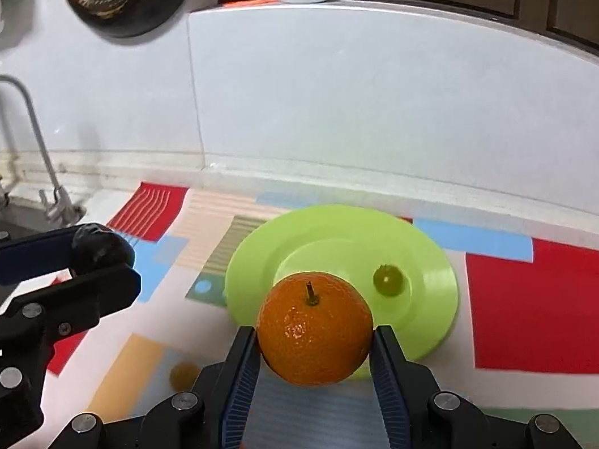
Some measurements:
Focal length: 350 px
### Work out the camera-relative left/right, up/down and forward/back move that takes the orange at (314, 326) to the spot where the lime-green plate at (345, 242) is. In mm, please.
right by 33 mm / up by 26 mm / forward by 269 mm

### Is the orange at (314, 326) thinner than 60 mm in width? Yes or no?
yes

### Which horizontal direction in the frame leads the dark round fruit at (97, 247) to the lime-green plate at (345, 242)?
right

### In comparison to the lime-green plate at (345, 242), how is the dark round fruit at (97, 247) placed relative to the camera: closer or farther?
closer

### Tell me whether the dark round fruit at (97, 247) needs to go down or up in the image to reach the orange at (314, 326).
down

